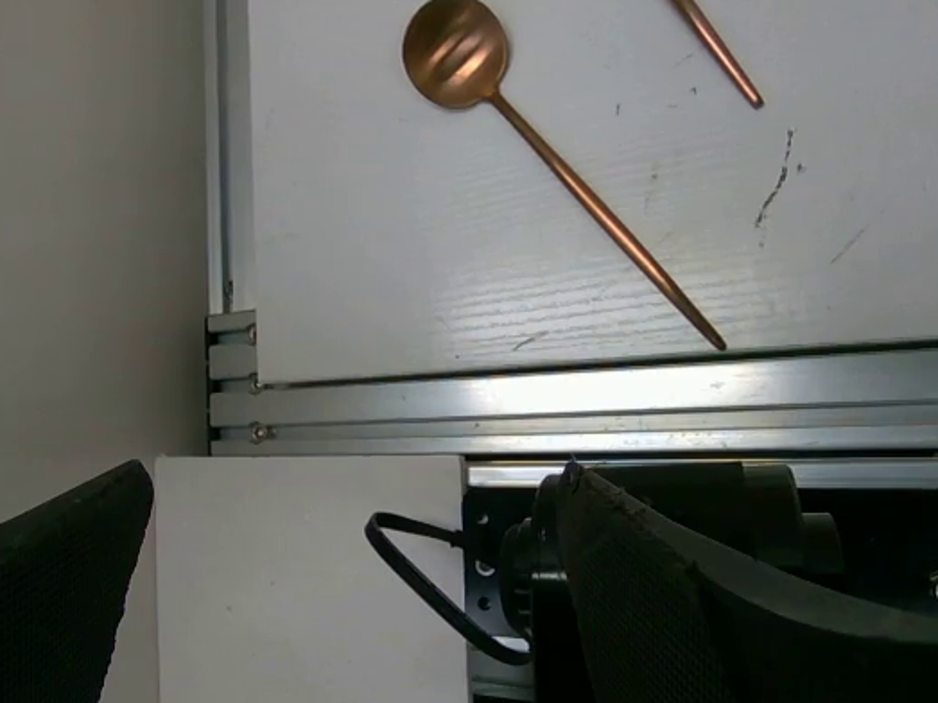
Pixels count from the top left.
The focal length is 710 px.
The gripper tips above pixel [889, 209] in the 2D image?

No

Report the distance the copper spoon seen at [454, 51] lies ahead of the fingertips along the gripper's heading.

254 mm

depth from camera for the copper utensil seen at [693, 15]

301 mm

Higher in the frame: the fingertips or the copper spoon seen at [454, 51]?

The copper spoon seen at [454, 51]

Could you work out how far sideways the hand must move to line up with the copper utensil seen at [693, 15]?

Right: 141 mm

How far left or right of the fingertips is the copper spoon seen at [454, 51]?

Right: 41 mm

